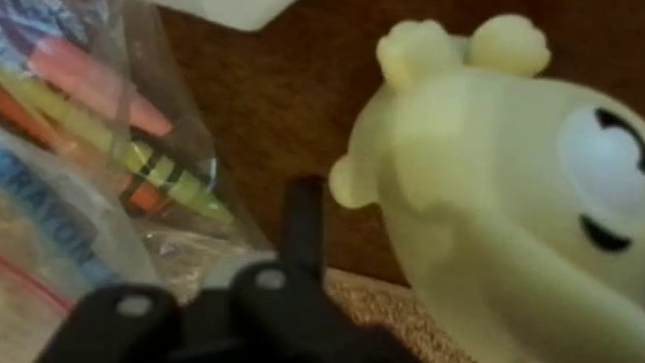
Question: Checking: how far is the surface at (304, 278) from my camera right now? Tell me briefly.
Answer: Estimated at 12.5 cm.

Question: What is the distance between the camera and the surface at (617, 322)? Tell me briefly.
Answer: 11.9 cm or so.

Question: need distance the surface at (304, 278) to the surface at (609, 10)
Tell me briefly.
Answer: Looks like 11.7 cm.

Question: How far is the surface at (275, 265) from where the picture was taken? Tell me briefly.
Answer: That's 12.6 cm.

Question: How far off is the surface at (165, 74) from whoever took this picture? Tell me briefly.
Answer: The depth is 19.3 cm.

